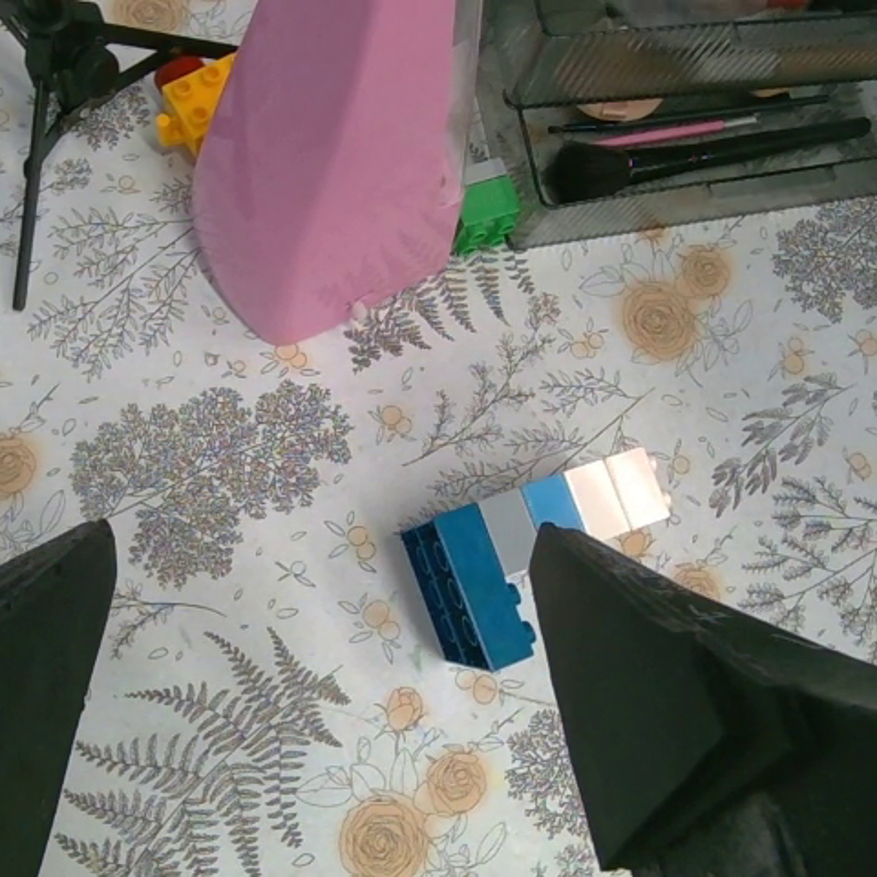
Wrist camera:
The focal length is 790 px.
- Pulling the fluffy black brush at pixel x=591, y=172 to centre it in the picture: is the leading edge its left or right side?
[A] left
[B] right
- A
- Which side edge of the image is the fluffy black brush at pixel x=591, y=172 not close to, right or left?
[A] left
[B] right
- A
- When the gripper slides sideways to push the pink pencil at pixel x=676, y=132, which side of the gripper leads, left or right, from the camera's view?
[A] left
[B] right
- B
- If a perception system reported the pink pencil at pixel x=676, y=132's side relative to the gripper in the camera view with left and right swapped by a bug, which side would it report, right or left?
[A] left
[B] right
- A
